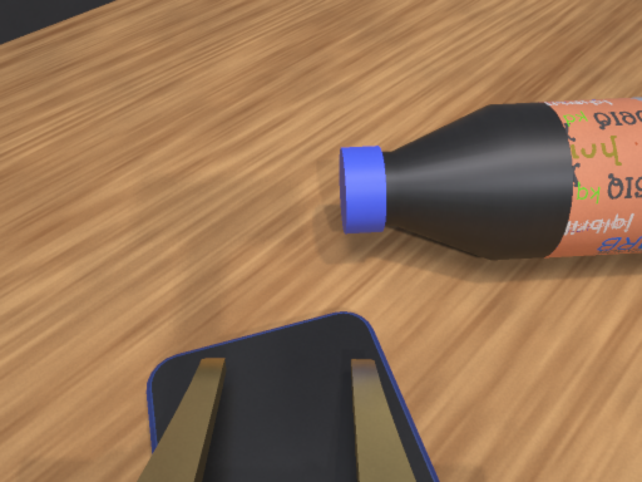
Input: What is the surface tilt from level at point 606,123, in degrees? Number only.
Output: 8
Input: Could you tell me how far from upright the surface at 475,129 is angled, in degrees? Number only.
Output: 67
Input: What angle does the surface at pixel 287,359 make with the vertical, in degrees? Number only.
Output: 90
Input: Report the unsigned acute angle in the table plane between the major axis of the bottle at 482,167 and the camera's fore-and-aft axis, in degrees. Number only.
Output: 88
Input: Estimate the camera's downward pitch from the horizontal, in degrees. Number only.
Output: 48
